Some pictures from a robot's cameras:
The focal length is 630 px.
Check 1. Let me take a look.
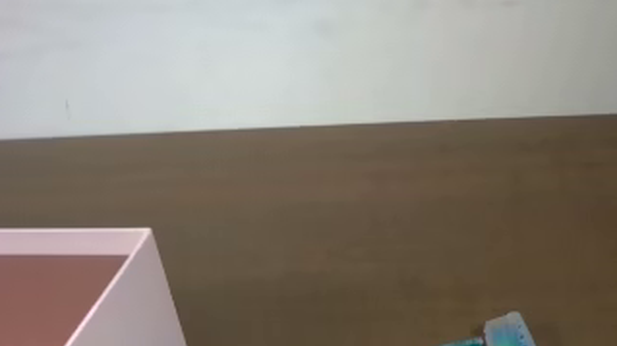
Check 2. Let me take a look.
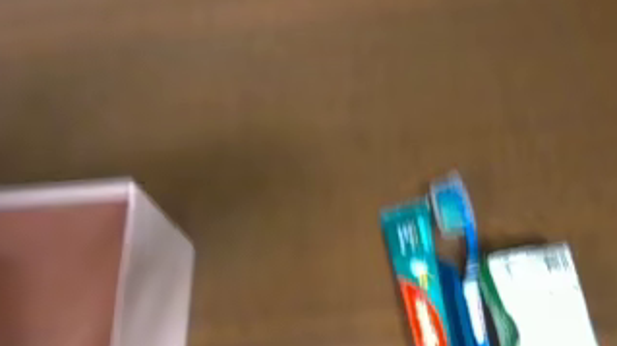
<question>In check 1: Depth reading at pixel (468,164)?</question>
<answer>I'd say 52.8 centimeters.</answer>
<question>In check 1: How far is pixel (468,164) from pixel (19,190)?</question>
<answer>Looks like 38.7 centimeters.</answer>
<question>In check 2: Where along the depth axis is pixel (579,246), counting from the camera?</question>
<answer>Approximately 38.4 centimeters.</answer>
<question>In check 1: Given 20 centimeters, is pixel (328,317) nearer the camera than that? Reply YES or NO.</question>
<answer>NO</answer>
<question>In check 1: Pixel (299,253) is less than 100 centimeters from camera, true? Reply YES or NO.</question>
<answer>YES</answer>
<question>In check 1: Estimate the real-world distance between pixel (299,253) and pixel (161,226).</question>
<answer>11.9 centimeters</answer>
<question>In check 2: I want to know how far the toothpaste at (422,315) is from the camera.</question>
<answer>36.3 centimeters or so.</answer>
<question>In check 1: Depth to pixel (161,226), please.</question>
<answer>Estimated at 50.2 centimeters.</answer>
